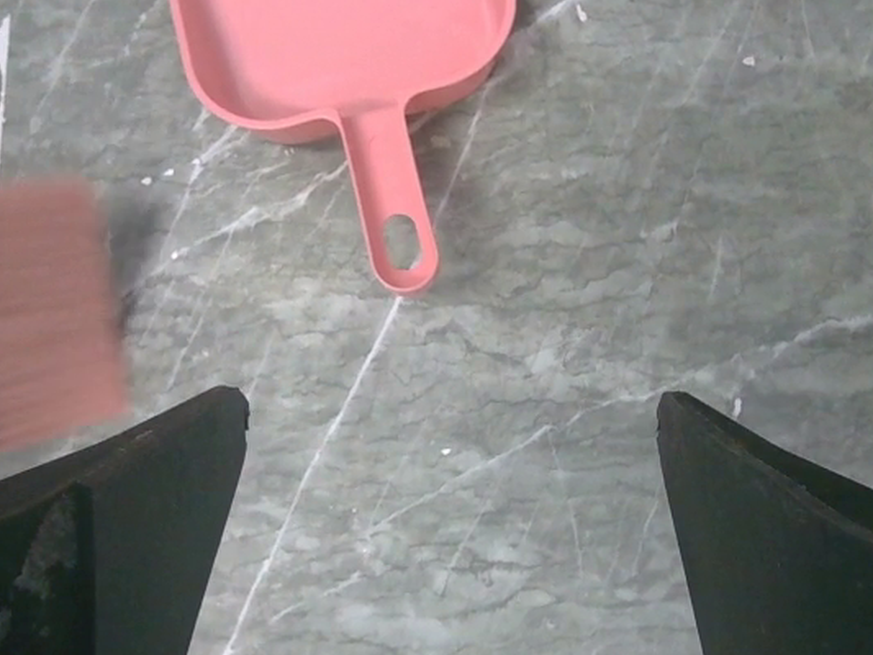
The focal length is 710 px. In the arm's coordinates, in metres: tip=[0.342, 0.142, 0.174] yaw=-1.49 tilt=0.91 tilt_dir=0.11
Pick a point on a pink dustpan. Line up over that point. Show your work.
Pink dustpan: pixel (343, 22)
Going straight down, the gripper lands at: (477, 374)
Offset right in the image ≈ -0.059 m
Offset up in the image ≈ 0.155 m
Image right, in the arm's axes = (cos(yaw), sin(yaw)) = (cos(-1.49), sin(-1.49)) = (0.081, -0.997)
Image up, in the arm's axes = (-sin(yaw), cos(yaw)) = (0.997, 0.081)
Move = offset right · image right + offset up · image up = -0.059 · (0.081, -0.997) + 0.155 · (0.997, 0.081) = (0.150, 0.071) m
Target = tip + move = (0.342, 0.142) + (0.150, 0.071) = (0.492, 0.213) m
Distance to move = √(0.150² + 0.071²) = 0.166 m
Lined up already (within 0.02 m)? 0.166 ≥ 0.02, so no
